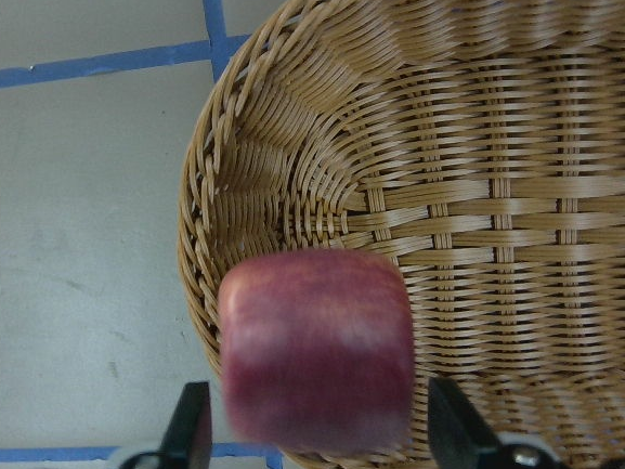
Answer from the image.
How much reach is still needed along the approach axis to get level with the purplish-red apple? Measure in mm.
Approx. 17 millimeters.

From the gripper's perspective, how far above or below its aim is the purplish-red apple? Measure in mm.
Up by 12 millimeters.

